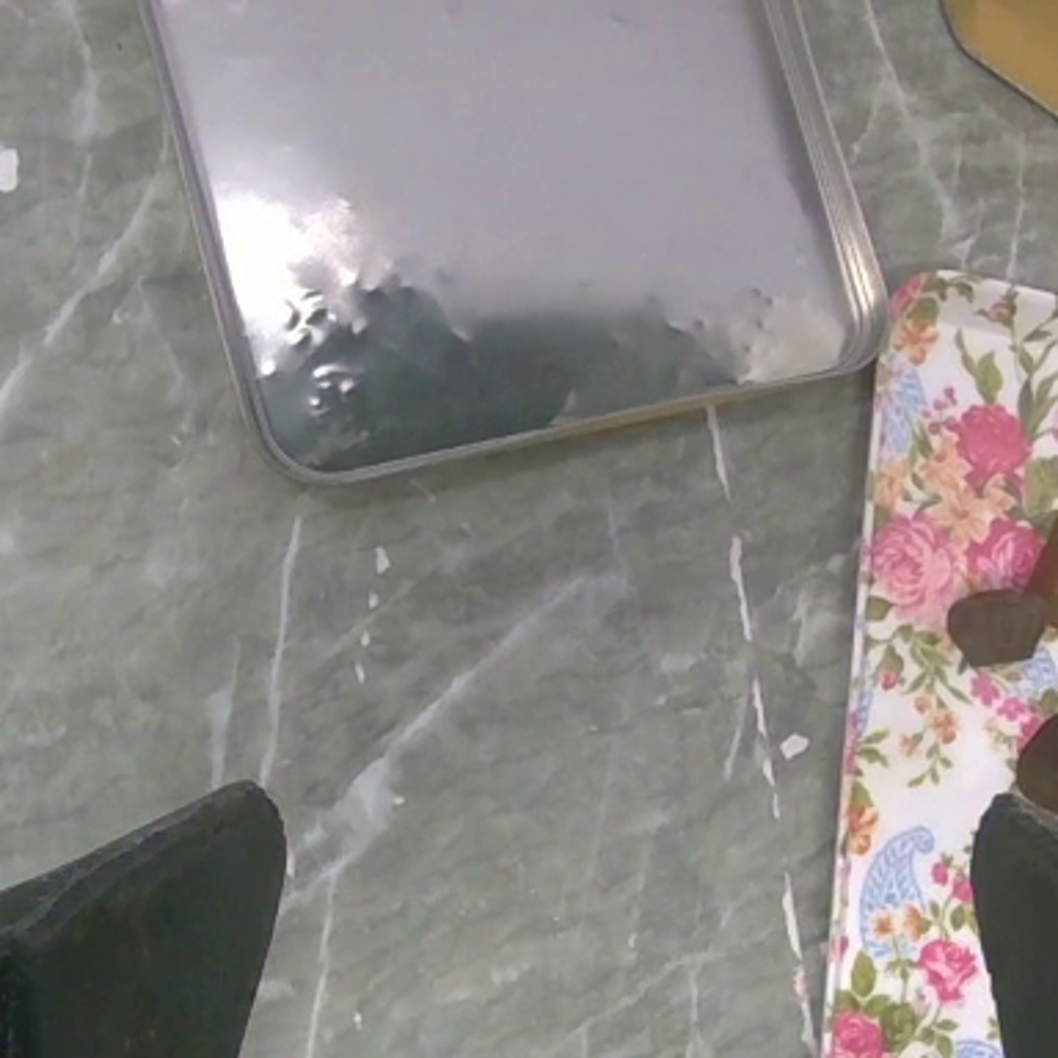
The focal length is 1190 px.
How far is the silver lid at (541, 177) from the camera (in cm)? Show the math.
Real size: about 18.7 cm
Edge pixels: (205, 249), (825, 118)
Apparent size = sqrt((825 - 205)^2 + (249 - 118)^2) = 634 px
Distance from the camera = focal length * real size / apparent size = 1190 * 18.7 / 634 = 35.1 cm
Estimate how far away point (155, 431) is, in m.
0.304
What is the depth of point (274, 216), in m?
0.315
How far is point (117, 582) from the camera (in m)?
0.299
